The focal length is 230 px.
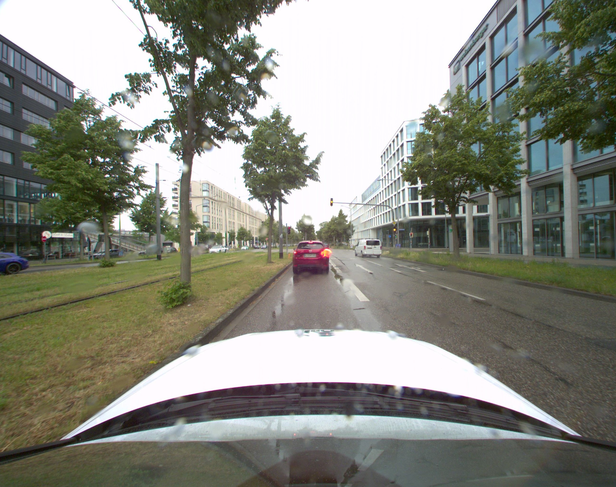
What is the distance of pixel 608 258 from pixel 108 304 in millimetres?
29849

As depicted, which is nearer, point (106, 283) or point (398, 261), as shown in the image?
point (106, 283)

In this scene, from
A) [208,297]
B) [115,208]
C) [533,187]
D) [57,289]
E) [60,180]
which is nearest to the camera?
[208,297]

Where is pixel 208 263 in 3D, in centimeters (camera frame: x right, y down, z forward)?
(-781, 159, 1728)

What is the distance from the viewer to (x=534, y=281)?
7.96 meters

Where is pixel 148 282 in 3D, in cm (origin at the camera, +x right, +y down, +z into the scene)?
(-635, 154, 895)

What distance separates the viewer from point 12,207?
1302 inches

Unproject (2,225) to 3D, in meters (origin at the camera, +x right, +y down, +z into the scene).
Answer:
(-38.79, -2.11, 28.86)

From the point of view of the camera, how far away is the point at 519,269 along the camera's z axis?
10521mm

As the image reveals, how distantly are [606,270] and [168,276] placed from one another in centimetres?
1931

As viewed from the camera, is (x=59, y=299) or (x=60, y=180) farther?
(x=60, y=180)

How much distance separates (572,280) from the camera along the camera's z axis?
24.9 ft

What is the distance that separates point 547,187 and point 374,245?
60.1 ft

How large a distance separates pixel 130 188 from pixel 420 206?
49.7m

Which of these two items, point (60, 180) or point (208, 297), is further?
point (60, 180)

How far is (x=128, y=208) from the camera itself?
16.7 meters

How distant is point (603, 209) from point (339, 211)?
55.2 meters

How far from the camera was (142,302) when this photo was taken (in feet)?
19.2

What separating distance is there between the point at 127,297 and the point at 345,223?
218ft

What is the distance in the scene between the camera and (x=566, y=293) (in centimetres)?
664

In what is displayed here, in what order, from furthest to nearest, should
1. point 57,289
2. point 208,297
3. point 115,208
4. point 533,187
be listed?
point 533,187, point 115,208, point 57,289, point 208,297

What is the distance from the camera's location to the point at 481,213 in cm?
4719

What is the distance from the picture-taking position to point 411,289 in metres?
7.25
